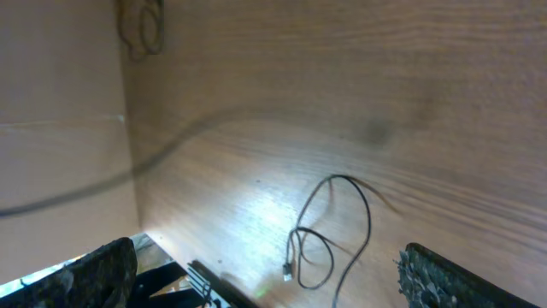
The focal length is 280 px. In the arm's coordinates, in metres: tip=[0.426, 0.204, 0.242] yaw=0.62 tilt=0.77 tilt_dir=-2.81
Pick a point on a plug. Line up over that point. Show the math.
Plug: pixel (287, 266)
Where the gripper would land: (444, 148)
Error right in the image ≈ -0.201 m
Error up in the image ≈ -0.232 m
Image right, in the arm's axes = (cos(yaw), sin(yaw)) = (cos(0.62), sin(0.62)) = (0.814, 0.581)
Image up, in the arm's axes = (-sin(yaw), cos(yaw)) = (-0.581, 0.814)
Move = error right × image right + error up × image up = -0.201 × (0.814, 0.581) + (-0.232) × (-0.581, 0.814) = (-0.029, -0.306) m
Goal = tip + move = (0.426, 0.204) + (-0.029, -0.306) = (0.397, -0.102) m
Length of the move = √((-0.029)² + (-0.306)²) = 0.307 m
Lined up already (within 0.02 m)? 0.307 ≥ 0.02, so no
